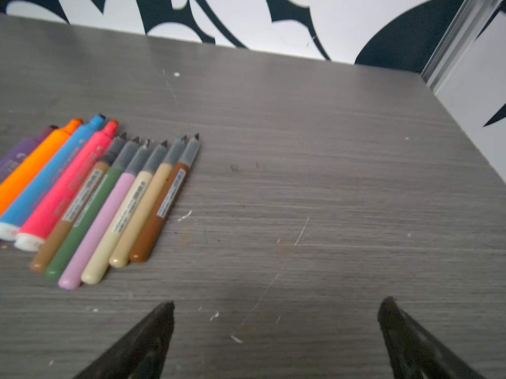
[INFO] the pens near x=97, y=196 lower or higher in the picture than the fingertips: higher
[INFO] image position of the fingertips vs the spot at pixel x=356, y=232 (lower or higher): lower
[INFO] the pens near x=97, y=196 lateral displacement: left by 13 cm
